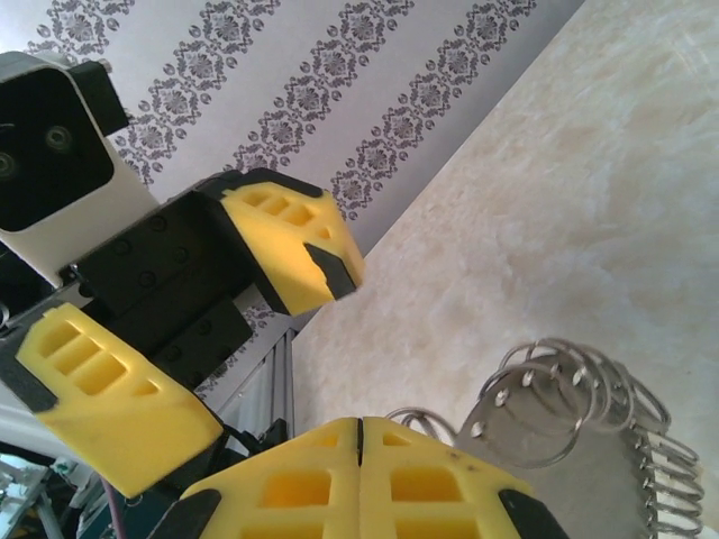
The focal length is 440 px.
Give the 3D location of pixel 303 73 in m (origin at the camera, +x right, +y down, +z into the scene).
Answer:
(-0.078, -0.279, 0.610)

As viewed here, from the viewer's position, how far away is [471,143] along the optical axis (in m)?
0.605

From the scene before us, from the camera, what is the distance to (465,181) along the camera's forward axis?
0.550 m

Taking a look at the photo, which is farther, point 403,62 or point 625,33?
point 403,62

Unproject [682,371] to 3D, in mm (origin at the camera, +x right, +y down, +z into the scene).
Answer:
(164, 49, 222)

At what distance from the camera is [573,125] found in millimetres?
430

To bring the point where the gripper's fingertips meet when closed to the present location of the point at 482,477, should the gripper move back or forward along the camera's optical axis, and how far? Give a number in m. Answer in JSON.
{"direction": "back", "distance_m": 0.027}

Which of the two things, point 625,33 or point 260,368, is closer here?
point 625,33

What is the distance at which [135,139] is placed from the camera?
60.7cm

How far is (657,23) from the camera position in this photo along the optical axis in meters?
0.418

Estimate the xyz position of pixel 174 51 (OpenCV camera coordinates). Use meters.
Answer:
(-0.243, -0.293, 0.575)

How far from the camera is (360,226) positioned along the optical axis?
70.3 cm

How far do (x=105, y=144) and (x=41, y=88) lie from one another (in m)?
0.025

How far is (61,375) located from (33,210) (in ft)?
0.210

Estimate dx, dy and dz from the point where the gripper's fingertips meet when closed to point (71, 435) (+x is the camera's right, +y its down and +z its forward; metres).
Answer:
(-0.071, 0.004, 0.013)

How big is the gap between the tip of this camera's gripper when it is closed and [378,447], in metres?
0.017

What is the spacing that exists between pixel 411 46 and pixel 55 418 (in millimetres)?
642

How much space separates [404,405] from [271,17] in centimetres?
51.9

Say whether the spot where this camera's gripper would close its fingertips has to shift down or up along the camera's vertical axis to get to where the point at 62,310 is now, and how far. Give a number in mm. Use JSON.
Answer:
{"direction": "up", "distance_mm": 24}

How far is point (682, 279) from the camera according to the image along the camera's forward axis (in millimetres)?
251

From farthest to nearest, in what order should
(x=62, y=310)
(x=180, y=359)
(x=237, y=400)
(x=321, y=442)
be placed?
1. (x=237, y=400)
2. (x=180, y=359)
3. (x=62, y=310)
4. (x=321, y=442)

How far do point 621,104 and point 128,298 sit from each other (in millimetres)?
421

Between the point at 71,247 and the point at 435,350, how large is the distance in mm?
302

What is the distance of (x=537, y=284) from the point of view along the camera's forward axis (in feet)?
1.120

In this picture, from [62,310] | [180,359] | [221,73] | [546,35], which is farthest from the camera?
[546,35]

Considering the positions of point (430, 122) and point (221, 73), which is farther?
point (430, 122)

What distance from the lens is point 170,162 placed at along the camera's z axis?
2.050 ft
